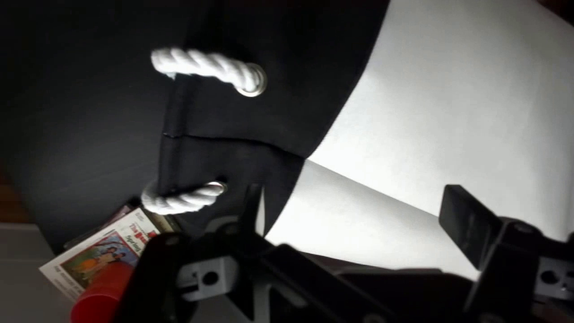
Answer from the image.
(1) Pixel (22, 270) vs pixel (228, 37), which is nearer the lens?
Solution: pixel (228, 37)
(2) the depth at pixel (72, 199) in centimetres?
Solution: 55.7 centimetres
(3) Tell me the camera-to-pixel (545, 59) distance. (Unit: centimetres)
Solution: 29.3 centimetres
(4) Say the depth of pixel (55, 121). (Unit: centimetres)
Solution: 52.3 centimetres
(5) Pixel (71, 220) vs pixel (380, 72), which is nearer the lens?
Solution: pixel (380, 72)
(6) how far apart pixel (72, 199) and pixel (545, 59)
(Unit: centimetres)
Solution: 66.8 centimetres
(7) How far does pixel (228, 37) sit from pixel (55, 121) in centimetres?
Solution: 44.0 centimetres
